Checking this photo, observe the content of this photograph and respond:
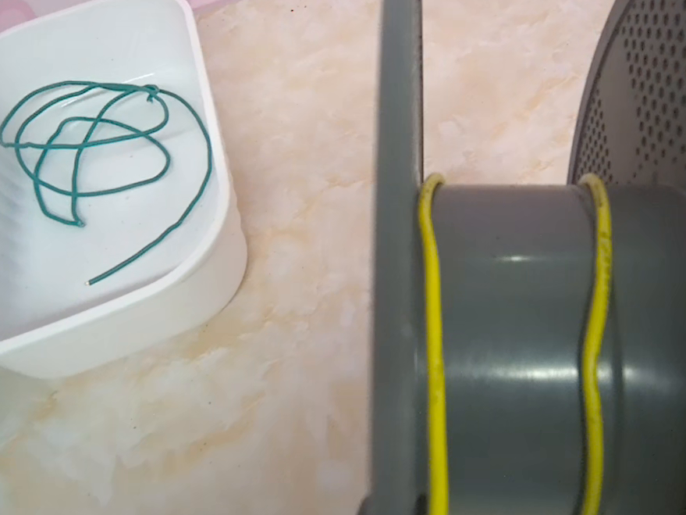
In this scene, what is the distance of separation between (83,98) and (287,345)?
25.5 centimetres

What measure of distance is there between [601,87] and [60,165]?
0.378m

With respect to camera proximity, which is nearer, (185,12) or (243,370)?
(243,370)

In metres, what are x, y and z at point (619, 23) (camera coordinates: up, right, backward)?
(0.057, 0.073, -0.128)

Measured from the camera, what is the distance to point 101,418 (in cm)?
30.4

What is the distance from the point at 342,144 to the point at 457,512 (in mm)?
298

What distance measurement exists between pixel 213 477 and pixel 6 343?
112 mm

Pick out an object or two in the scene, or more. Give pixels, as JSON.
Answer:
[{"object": "grey spool", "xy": [510, 358]}]

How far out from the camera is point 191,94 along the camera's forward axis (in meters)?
0.406

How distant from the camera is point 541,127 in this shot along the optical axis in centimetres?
34.2

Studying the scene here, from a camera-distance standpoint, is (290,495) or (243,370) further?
(243,370)

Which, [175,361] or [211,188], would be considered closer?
[175,361]

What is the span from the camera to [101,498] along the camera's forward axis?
0.284 m

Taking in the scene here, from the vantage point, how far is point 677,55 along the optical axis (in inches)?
3.98

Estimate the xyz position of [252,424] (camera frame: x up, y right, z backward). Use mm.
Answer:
(-81, -45, -286)

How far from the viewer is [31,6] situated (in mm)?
470

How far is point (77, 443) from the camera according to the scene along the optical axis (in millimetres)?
300

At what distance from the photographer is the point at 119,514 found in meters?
0.278
